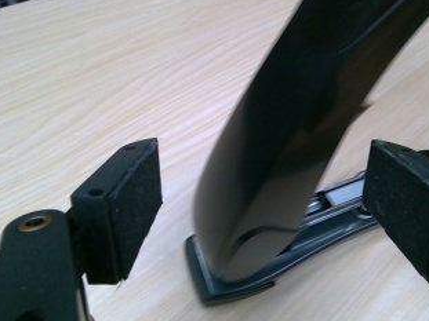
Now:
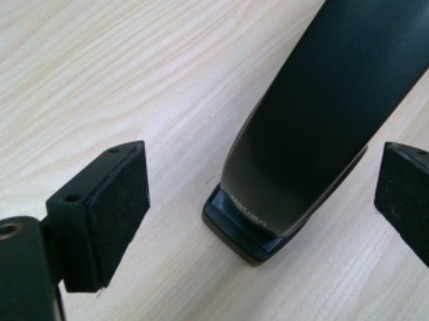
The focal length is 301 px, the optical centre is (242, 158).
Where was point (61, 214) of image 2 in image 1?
on the gripper
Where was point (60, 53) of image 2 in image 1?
[108, 125]
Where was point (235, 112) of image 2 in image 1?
hidden
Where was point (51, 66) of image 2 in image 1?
[100, 135]
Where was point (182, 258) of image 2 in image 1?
[176, 300]
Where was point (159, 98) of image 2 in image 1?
[177, 166]
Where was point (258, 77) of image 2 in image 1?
hidden
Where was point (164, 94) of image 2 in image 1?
[182, 163]
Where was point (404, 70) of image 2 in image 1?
moved
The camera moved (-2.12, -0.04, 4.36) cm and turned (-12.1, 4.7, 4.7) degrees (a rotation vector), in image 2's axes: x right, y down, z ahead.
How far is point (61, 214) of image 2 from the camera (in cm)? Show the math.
In image 1: it moves with the camera, so can't triangulate
Depth ≈ 6.8 cm
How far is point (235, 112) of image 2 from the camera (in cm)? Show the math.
In image 1: hidden, so can't triangulate
Depth ≈ 20.9 cm
